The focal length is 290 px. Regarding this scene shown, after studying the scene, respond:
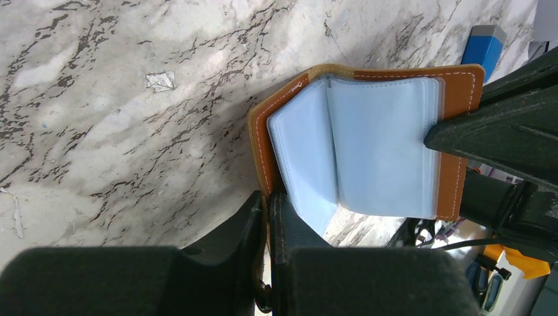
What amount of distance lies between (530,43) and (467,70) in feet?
1.63

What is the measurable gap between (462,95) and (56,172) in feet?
0.56

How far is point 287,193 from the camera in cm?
14.2

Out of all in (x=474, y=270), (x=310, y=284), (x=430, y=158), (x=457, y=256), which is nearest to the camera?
(x=310, y=284)

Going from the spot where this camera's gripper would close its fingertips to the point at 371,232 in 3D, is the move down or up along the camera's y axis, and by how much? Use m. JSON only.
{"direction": "down", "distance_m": 0.052}

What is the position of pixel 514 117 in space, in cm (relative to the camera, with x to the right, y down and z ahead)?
(10.3, -2.0, 12.4)

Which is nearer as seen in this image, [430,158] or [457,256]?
[430,158]

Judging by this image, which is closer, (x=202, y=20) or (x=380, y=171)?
(x=202, y=20)

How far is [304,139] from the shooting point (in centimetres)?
14.8

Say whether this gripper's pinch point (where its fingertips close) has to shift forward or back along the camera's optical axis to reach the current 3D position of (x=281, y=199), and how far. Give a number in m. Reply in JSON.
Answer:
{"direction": "back", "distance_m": 0.021}

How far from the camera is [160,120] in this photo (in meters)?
0.12

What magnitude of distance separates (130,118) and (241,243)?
0.07 m

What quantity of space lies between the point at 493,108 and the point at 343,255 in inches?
5.28

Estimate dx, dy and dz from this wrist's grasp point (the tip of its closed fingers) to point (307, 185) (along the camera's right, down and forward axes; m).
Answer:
(0.021, -0.005, 0.008)

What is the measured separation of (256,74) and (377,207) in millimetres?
114

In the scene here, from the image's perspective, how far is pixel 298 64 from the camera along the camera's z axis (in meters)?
0.16

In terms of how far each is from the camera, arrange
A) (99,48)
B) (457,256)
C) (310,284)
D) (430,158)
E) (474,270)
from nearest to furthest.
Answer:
(310,284) → (99,48) → (430,158) → (457,256) → (474,270)

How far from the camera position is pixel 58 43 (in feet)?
0.30

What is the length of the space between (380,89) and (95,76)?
12.2 cm

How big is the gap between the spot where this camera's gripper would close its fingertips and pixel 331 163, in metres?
0.05

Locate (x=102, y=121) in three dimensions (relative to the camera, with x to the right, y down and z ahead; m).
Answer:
(-0.068, -0.015, 0.106)

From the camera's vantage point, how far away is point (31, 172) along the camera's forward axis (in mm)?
98

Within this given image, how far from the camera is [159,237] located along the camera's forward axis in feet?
0.45

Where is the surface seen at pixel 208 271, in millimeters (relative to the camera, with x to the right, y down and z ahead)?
(-11, 17, 44)

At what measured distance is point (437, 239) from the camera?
1.419ft

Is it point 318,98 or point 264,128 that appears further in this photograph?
point 318,98

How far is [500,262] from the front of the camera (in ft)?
2.23
